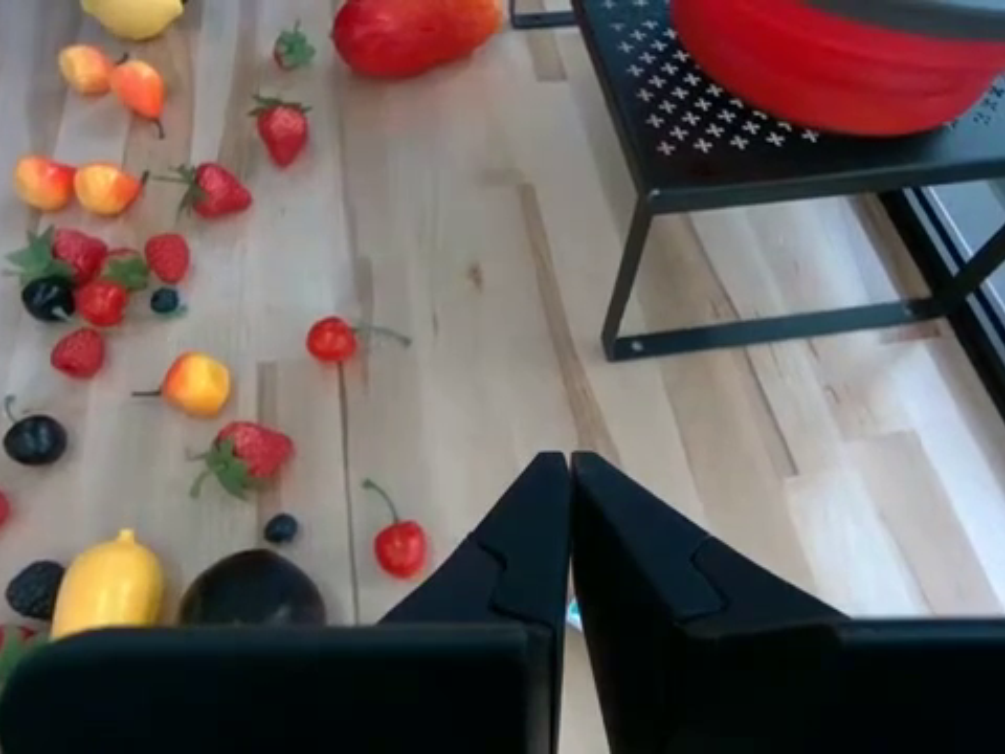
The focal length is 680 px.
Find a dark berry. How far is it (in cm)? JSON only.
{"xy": [32, 587], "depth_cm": 29.3}
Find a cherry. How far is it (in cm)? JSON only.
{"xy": [400, 541], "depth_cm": 30.9}
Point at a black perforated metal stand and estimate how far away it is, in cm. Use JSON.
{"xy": [717, 156], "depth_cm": 27.3}
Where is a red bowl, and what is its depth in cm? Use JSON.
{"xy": [851, 76], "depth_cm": 23.4}
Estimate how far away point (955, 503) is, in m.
0.348
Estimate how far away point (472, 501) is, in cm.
33.8
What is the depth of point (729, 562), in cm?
6.9
